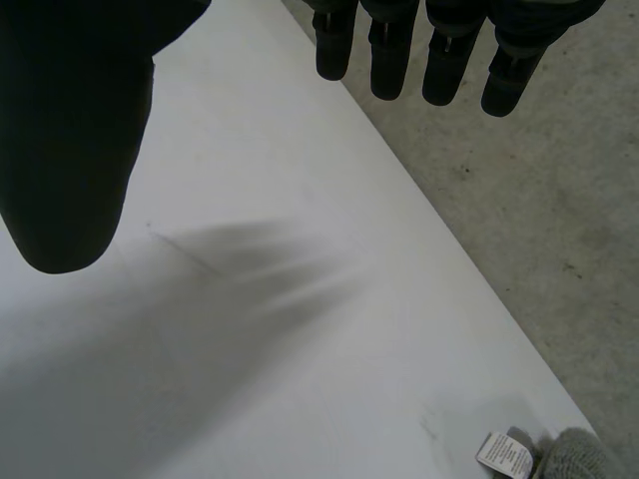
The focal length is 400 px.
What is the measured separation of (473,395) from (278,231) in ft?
0.775

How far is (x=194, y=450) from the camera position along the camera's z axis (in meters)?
0.167

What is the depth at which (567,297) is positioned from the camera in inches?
22.19

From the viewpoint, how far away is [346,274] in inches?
12.96

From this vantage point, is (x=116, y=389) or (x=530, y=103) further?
(x=530, y=103)

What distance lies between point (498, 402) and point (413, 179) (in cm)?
38.5

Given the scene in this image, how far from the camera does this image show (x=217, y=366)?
19.8 centimetres

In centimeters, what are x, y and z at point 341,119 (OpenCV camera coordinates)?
(3.8, -17.2, 57.8)

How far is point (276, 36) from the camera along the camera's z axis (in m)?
0.592

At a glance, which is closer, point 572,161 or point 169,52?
point 169,52

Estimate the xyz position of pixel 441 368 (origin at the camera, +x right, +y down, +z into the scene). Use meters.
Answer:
(0.111, 0.117, 0.347)

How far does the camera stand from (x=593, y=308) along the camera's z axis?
1.797ft

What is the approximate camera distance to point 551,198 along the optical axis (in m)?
0.560

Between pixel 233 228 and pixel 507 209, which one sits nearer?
pixel 233 228

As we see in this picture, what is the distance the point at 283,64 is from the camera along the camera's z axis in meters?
0.536

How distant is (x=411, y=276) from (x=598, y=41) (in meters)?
0.412

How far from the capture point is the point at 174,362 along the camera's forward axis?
18.4 centimetres

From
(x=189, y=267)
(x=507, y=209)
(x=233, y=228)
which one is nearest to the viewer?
(x=189, y=267)

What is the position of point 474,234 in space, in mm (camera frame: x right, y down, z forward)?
(252, -4, 624)

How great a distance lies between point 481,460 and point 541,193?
1.339 ft

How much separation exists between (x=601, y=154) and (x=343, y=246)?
16.31 inches

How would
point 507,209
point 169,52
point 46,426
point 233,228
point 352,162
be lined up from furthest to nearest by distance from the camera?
point 507,209, point 352,162, point 169,52, point 233,228, point 46,426

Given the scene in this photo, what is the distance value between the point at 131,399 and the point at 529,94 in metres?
0.615
